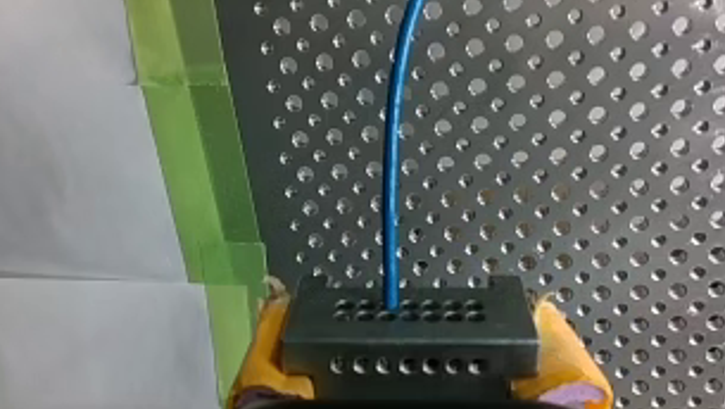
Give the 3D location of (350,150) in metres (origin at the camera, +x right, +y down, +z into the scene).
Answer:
(-0.007, -0.030, 0.399)

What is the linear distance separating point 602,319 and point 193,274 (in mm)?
243

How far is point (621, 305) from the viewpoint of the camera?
39.7cm

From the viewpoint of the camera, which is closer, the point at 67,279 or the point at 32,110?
the point at 32,110

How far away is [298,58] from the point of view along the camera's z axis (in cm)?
38.6

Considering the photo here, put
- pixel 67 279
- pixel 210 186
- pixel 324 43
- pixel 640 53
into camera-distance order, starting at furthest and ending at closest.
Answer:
pixel 67 279
pixel 210 186
pixel 324 43
pixel 640 53

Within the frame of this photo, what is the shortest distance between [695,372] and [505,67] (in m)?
0.207

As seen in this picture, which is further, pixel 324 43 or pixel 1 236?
pixel 1 236

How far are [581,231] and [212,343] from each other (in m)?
0.235

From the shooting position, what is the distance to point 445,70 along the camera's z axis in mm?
373

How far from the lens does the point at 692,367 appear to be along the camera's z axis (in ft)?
1.319

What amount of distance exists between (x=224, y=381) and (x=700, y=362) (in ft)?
0.941

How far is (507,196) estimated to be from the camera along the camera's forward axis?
387mm

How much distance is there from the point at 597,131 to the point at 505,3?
0.081 meters

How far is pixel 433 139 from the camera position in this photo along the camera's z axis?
385 mm

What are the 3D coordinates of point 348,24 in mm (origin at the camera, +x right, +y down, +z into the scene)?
(-7, -93, 376)

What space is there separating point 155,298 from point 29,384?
0.128m

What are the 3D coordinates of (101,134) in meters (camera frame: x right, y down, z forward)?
(-0.150, -0.040, 0.422)

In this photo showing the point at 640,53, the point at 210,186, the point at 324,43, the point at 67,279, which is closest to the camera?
the point at 640,53

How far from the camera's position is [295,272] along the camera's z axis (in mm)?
425

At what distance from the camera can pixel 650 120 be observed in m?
0.361

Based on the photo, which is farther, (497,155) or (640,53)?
(497,155)

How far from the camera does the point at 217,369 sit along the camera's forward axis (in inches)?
17.96
